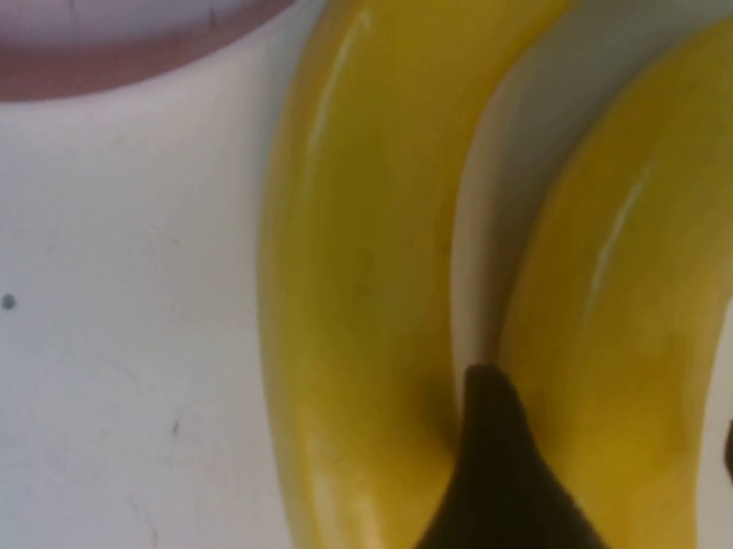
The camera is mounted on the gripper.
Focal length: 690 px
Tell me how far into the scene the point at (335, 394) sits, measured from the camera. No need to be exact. 126 millimeters.
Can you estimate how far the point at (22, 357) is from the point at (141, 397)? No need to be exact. 30 millimeters.
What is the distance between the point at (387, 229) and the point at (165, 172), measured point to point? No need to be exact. 67 millimeters.
